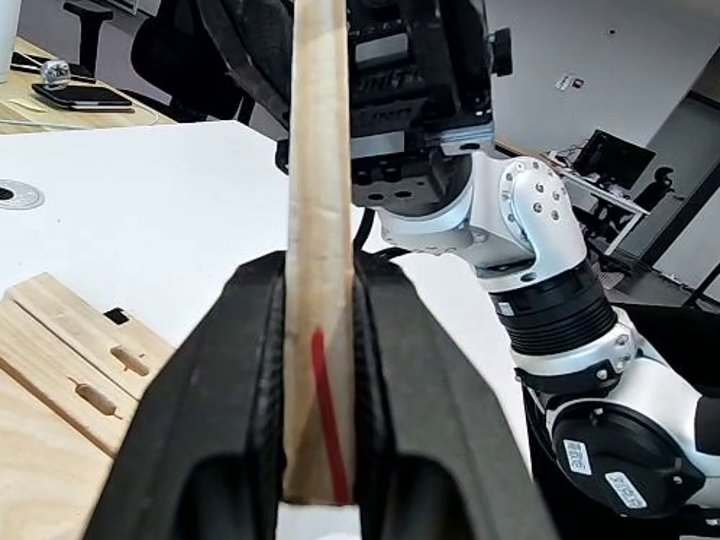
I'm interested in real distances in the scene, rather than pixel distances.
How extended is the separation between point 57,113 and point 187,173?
0.726 ft

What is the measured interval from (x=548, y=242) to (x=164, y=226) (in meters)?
0.41

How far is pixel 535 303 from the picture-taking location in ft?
0.89

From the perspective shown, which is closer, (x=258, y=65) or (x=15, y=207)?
(x=258, y=65)

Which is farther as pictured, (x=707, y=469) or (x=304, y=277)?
(x=707, y=469)

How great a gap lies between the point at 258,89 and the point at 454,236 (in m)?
0.15

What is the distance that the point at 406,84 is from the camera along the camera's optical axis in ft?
0.56

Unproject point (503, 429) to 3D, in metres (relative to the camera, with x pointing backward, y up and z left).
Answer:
(-0.060, -0.020, -0.018)

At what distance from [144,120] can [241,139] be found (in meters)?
0.19

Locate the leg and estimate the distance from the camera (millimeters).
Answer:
(319, 110), 84 millimeters

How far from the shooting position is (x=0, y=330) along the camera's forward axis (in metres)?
0.26

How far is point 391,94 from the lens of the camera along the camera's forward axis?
172 mm

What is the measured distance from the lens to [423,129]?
0.18 m

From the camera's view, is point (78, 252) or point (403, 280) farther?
point (78, 252)

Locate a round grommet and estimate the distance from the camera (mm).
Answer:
(10, 196), 407 mm

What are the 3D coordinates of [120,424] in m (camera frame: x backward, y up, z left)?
(-0.257, -0.093, 0.144)

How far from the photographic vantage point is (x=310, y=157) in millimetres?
80

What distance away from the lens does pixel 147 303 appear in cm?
37.7

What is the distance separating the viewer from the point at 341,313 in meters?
0.07
